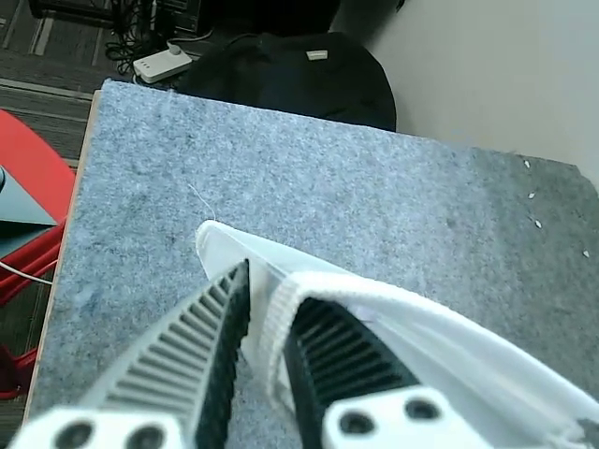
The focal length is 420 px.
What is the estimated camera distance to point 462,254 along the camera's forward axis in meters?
0.473

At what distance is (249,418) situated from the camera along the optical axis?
318 mm

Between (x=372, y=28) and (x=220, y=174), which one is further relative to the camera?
(x=372, y=28)

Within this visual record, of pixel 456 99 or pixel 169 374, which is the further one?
pixel 456 99

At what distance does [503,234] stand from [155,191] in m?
0.398

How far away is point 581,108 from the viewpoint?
63.2 cm

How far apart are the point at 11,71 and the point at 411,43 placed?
50.81 inches

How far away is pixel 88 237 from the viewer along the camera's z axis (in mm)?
352

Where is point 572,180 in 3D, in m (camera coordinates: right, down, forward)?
(0.391, -0.067, 0.608)

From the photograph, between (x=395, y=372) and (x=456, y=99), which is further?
(x=456, y=99)

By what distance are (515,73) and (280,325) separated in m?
0.815

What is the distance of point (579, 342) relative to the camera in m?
0.460

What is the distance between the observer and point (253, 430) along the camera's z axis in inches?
12.38

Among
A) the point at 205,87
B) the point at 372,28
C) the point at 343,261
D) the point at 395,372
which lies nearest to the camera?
the point at 395,372

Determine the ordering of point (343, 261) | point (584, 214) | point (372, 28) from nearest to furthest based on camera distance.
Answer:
point (343, 261) → point (584, 214) → point (372, 28)

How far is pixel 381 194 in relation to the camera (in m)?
0.485

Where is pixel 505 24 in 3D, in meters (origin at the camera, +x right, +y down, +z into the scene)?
(0.385, -0.377, 0.792)

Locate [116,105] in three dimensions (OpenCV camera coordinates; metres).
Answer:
(-0.186, -0.123, 0.430)

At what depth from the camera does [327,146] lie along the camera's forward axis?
500 millimetres

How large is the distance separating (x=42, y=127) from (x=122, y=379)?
1516 mm

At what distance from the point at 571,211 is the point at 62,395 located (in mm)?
613

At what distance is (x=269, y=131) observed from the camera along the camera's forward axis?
484mm

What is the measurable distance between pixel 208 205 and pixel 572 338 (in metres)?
0.412
